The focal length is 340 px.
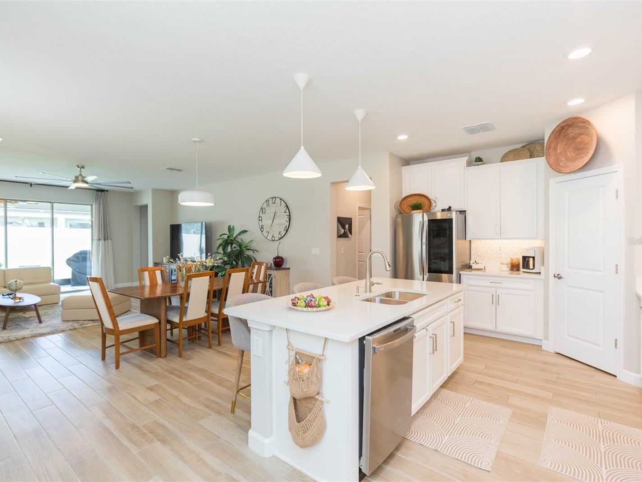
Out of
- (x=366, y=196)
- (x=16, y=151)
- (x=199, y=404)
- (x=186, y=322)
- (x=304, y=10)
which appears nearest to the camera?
(x=304, y=10)

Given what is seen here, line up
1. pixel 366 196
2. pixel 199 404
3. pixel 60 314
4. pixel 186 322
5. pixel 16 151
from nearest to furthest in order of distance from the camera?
1. pixel 199 404
2. pixel 186 322
3. pixel 16 151
4. pixel 60 314
5. pixel 366 196

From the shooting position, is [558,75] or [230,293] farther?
[230,293]

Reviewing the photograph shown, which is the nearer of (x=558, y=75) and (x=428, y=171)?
(x=558, y=75)

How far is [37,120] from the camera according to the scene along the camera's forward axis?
350 centimetres

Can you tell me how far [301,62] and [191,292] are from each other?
2.72 meters

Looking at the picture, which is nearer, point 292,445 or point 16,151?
point 292,445

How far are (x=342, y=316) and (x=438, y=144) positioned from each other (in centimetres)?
357

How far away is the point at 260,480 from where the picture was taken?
1.90m

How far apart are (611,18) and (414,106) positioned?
5.00ft

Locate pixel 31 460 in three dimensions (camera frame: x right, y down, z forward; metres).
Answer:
(-1.79, 1.36, 2.02)

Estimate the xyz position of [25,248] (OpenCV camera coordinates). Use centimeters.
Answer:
(-675, 17, 745)

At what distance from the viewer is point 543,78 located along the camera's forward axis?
2.84 metres

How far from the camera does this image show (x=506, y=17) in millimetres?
2028

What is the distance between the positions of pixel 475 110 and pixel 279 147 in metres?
2.50

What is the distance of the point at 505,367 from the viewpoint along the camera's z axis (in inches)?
142

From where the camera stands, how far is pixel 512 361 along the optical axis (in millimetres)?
3788

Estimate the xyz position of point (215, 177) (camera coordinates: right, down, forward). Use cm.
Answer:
(-221, -132, 697)

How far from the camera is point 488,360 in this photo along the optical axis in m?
3.81

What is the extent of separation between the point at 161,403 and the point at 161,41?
2.72 meters

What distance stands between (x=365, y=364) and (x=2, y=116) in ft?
14.2

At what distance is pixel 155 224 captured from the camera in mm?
8525

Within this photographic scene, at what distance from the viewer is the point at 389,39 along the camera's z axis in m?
2.22
